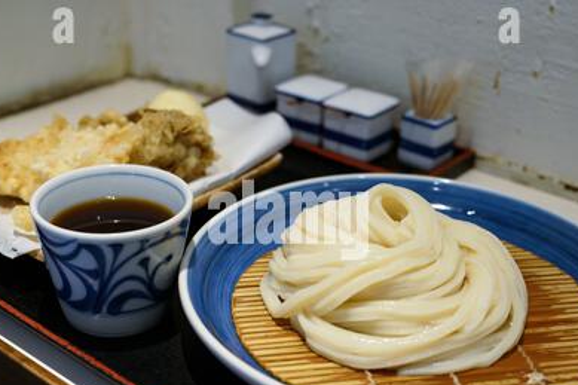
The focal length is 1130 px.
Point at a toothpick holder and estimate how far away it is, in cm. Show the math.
Position in the image: (425, 140)
Edge pixels: (397, 152), (456, 128)
Size in the image = sqrt((456 - 397)^2 + (152 - 128)^2) = 64 px
Real size: about 4.6 cm
Depth = focal length * real size / size in the image = 1130 * 4.6 / 64 = 81.2 cm
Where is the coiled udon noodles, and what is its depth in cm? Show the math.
Position in the image: (397, 286)
Edge pixels: (272, 259), (525, 312)
Size in the image = sqrt((525 - 272)^2 + (312 - 259)^2) = 258 px
Real size: about 13.9 cm
Depth = focal length * real size / size in the image = 1130 * 13.9 / 258 = 60.9 cm
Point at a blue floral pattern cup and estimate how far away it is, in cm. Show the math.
Position in the image: (113, 259)
Edge pixels: (110, 336), (115, 165)
Size in the image = sqrt((115 - 110)^2 + (336 - 165)^2) = 171 px
Real size: about 9.2 cm
Depth = focal length * real size / size in the image = 1130 * 9.2 / 171 = 60.8 cm
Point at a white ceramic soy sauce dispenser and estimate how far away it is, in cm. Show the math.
Position in the image: (259, 61)
Edge pixels: (250, 107), (268, 14)
Size in the image = sqrt((268 - 250)^2 + (107 - 14)^2) = 95 px
Real size: about 7.4 cm
Depth = focal length * real size / size in the image = 1130 * 7.4 / 95 = 88.0 cm
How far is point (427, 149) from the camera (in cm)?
80.5
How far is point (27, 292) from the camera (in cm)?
65.7
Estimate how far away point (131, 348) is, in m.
0.617
